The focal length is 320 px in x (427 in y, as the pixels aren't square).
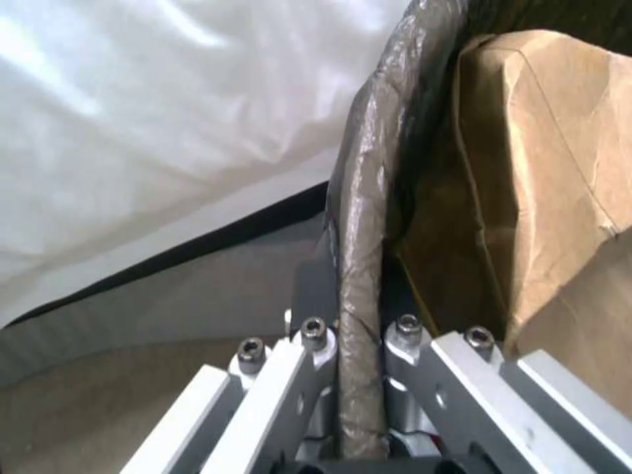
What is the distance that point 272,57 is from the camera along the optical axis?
285 mm

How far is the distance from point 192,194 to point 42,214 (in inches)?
5.64

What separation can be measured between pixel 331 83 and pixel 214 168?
5.38 inches

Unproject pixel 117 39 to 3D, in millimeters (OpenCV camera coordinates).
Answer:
(-159, -122, 261)

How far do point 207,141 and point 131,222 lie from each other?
118 mm

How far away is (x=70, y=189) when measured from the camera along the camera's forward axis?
1.030 ft

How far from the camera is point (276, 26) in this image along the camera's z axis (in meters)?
0.275

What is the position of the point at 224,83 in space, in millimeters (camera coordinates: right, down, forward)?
(-79, -105, 289)

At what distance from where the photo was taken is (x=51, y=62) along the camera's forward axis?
0.262 meters

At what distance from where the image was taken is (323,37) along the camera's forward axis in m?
0.287

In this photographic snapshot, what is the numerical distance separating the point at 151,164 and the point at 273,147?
0.121 m

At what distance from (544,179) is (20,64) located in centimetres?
36.3

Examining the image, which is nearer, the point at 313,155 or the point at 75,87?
the point at 75,87

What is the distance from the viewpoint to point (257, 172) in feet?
1.164

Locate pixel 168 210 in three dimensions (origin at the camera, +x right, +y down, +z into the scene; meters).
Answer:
(-0.161, -0.023, 0.358)

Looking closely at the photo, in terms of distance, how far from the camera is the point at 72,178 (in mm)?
308

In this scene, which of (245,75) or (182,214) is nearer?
(245,75)

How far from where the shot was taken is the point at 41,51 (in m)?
0.258

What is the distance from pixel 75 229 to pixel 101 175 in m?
0.064

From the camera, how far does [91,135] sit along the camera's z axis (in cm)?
29.2
